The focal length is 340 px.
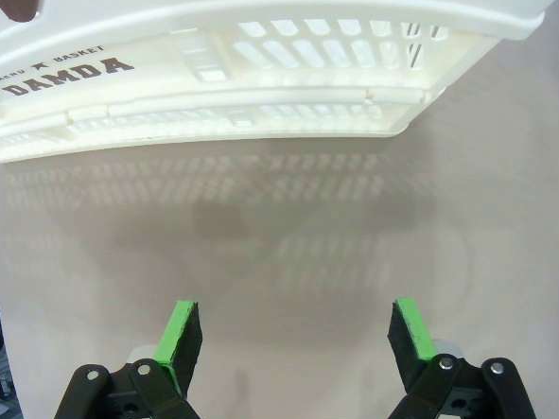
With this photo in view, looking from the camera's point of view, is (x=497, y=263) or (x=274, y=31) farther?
(x=497, y=263)

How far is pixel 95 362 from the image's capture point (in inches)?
9.81

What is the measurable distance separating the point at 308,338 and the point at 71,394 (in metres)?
0.189

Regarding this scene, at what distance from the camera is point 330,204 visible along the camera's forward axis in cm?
24.2

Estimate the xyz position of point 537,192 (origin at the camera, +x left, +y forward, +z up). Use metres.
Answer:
(-0.218, 0.231, 0.014)

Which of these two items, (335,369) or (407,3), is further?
(335,369)

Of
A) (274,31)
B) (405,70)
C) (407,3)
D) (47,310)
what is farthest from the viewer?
(47,310)

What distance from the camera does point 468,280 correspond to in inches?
9.20

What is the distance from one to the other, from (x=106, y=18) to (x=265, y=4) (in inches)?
1.76

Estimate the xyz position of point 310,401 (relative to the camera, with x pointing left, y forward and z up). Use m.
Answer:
(-0.025, 0.239, -0.150)

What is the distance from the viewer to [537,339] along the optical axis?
0.227m

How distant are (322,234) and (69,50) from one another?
0.195 m

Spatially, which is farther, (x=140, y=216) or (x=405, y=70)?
(x=140, y=216)

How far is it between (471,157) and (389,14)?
19.9 centimetres

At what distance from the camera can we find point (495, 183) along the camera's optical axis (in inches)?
9.22

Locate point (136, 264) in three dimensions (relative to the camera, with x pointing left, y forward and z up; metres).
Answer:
(0.111, 0.249, -0.043)

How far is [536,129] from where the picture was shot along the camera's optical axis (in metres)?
0.232

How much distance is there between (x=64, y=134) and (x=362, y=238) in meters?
0.229

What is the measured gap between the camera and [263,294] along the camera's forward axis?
243 millimetres

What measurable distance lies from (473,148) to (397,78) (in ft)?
0.445

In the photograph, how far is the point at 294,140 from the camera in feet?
0.801

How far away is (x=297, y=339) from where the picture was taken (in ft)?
0.789

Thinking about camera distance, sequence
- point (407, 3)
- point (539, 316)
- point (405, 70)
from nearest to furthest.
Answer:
point (407, 3) < point (405, 70) < point (539, 316)
